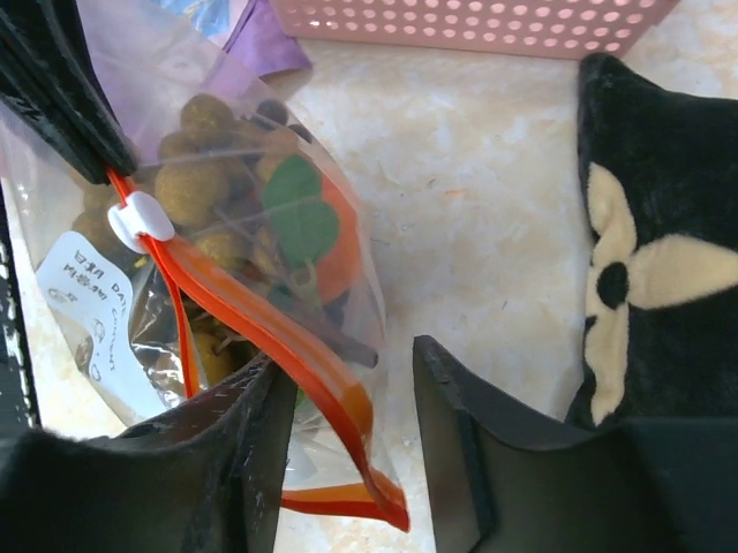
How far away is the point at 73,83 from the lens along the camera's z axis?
0.102 metres

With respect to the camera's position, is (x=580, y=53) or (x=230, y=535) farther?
(x=580, y=53)

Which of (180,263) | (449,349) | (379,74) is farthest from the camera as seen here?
(379,74)

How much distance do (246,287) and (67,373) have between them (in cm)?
29.9

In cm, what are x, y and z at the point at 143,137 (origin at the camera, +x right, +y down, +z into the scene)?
(-6.9, -4.4, 13.8)

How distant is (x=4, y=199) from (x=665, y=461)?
0.471 m

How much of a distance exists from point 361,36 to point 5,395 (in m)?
0.393

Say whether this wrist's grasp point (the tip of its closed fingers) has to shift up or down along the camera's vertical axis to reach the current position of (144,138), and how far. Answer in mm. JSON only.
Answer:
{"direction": "up", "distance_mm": 64}

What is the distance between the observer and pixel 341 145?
35.4cm

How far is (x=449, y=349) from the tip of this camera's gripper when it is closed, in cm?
19.0

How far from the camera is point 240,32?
368mm

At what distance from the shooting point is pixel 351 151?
1.157 feet

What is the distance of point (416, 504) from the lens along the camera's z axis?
313 mm

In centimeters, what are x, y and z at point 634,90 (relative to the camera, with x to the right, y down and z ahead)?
(16.5, -11.8, 27.7)

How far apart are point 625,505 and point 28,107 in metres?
0.131

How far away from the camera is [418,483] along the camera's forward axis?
31.5 centimetres

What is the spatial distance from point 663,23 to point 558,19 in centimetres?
11.5

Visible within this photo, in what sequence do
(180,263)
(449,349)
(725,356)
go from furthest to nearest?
(449,349) > (725,356) > (180,263)

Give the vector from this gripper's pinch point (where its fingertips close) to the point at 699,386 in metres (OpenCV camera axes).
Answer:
(0.156, 0.029, 0.056)

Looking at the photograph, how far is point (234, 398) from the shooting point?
0.299 feet

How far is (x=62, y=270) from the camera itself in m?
0.161

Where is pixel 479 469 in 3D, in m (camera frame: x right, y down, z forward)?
(0.018, 0.030, 0.072)

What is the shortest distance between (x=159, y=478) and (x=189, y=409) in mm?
40

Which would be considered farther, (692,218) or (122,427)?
(122,427)

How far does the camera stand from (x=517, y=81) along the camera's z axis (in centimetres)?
35.1

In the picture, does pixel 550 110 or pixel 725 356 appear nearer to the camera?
pixel 725 356

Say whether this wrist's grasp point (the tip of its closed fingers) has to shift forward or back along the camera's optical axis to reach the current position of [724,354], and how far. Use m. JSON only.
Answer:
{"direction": "forward", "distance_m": 0.050}
